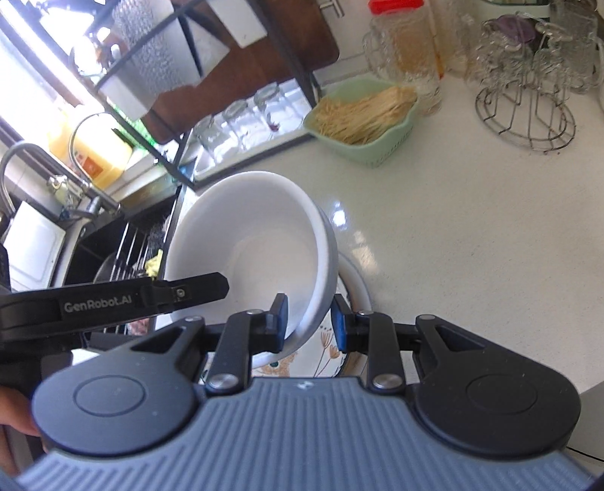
How far does point (96,123) lie from the point of view of this shot, in cm? Just the number. Answer: 60.7
What's the as-the-crow-flies distance from point (102,317) to point (172,228), in cm? Just the number. Answer: 43.4
Which is the far one, point (226,52) or point (102,317)? Answer: point (226,52)
How far is point (226,52) away from point (96,123), in cm? Just the number. Answer: 58.4
Give the depth of point (148,228) relative to the camera. I need it in cm. Just the number. Answer: 66.4
How far would I have to move to get from point (445,172) to point (479,34) in a straight line, in cm? Just the number. Answer: 23.3
Please report the distance between the lens and point (479,34). I need it in cm. Just the number. Answer: 27.1
